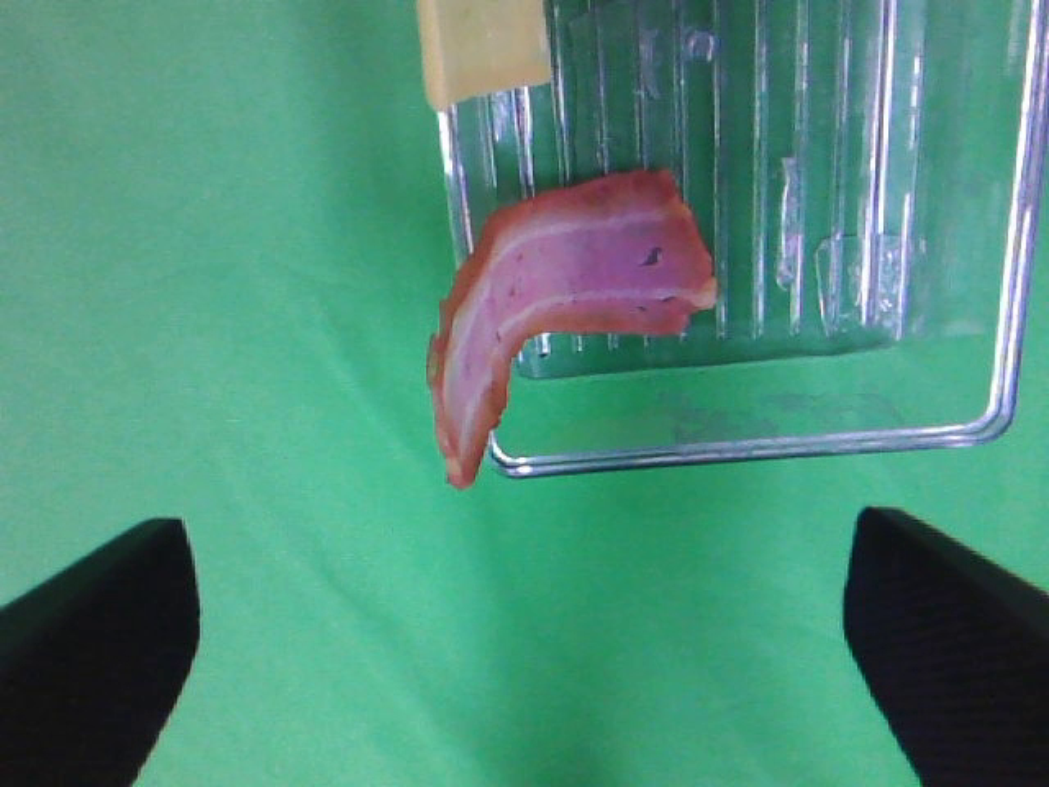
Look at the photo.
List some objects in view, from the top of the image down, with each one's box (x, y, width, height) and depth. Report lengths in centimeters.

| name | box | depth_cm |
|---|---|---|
| clear plastic tray | [439, 0, 610, 475] | 23.3 |
| beige block | [416, 0, 135, 110] | 19.2 |
| pink meat slice | [428, 171, 288, 318] | 23.6 |

